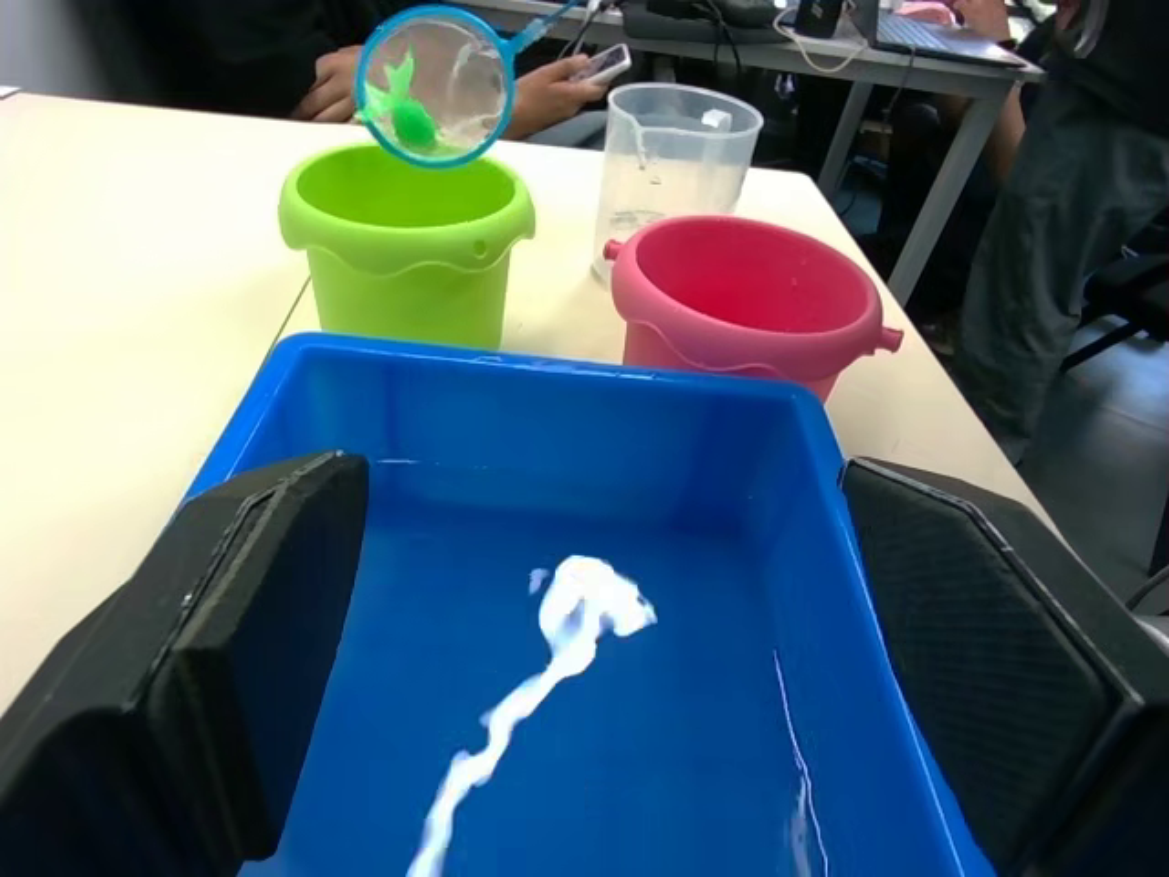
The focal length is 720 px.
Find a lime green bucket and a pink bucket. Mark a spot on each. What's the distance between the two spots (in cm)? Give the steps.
Lime green bucket: at (408, 245), depth ≈ 28.0 cm
Pink bucket: at (716, 293), depth ≈ 35.5 cm
Difference across the image ≈ 13.5 cm
Depth difference = 35.5 - 28.0 = 7.5 cm
Distance = √(difference across the image² + depth difference²) = √(13.5² + 7.5²) = 15.4 cm
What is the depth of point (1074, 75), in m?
0.926
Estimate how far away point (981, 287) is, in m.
1.175
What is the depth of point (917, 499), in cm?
8.1
